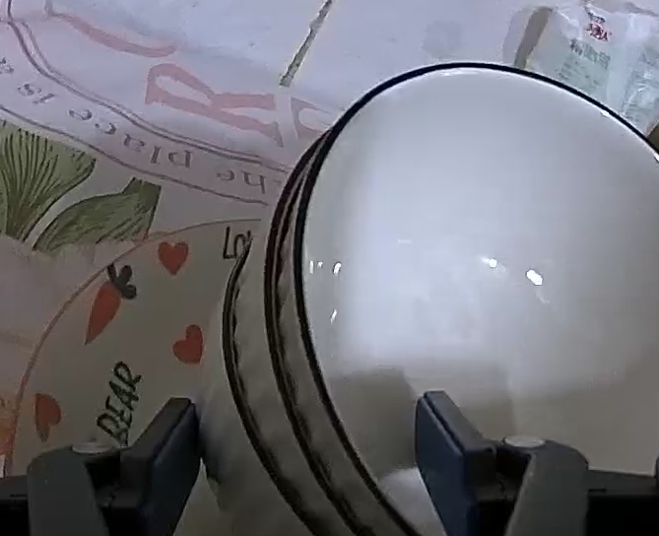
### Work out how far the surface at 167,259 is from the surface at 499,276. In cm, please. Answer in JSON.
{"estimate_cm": 9}

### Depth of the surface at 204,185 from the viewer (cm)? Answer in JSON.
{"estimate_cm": 32}

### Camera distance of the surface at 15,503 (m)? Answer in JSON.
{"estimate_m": 0.09}

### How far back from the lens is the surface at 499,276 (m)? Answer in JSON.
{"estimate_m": 0.19}

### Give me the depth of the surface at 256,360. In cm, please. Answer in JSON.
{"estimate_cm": 12}

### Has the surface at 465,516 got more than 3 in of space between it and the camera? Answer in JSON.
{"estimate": true}

